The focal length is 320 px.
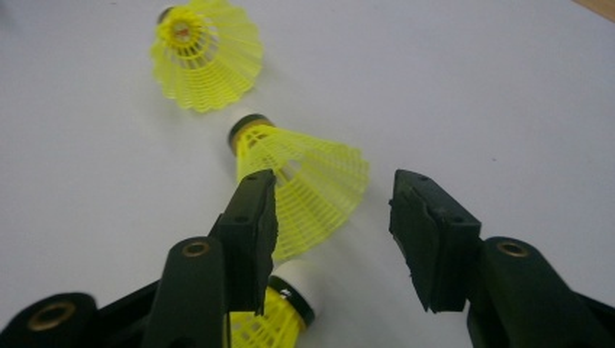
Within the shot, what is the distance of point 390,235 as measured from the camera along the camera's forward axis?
16.6cm

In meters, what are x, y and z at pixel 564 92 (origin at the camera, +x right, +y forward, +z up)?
(0.176, 0.213, 0.056)

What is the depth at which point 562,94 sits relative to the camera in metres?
0.21

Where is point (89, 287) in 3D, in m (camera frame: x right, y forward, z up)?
(-0.105, 0.151, -0.055)

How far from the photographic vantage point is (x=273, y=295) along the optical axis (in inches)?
4.91

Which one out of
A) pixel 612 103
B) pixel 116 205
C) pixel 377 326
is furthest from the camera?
pixel 612 103

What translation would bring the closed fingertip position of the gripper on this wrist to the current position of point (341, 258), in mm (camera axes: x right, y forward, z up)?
(9, 47, -37)

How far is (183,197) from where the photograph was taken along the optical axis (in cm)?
17.4

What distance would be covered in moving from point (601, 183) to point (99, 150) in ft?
0.97

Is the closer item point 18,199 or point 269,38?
point 18,199

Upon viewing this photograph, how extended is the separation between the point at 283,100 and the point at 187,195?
84 millimetres

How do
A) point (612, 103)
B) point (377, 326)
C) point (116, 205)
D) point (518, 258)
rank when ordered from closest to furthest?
point (518, 258), point (377, 326), point (116, 205), point (612, 103)

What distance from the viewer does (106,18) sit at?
0.792 ft

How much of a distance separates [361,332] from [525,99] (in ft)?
0.61

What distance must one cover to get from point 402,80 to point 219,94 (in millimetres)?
122

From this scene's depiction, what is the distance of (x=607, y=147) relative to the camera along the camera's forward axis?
193mm

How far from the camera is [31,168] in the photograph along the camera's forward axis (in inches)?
7.09

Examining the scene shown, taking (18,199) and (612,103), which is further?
(612,103)

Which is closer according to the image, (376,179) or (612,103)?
(376,179)

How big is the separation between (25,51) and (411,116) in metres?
0.27

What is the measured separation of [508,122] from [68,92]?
0.942 feet

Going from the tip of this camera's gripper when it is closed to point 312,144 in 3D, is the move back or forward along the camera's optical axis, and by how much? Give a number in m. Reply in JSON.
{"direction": "forward", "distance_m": 0.056}

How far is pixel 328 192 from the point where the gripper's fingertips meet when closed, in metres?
0.06

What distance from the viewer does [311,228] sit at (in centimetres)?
16.6

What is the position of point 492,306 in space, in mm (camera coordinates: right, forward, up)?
(37, 62, -26)

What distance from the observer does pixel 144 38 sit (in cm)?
23.1

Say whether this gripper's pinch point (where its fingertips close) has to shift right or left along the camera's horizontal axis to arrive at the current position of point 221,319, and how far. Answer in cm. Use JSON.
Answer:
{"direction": "left", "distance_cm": 2.3}
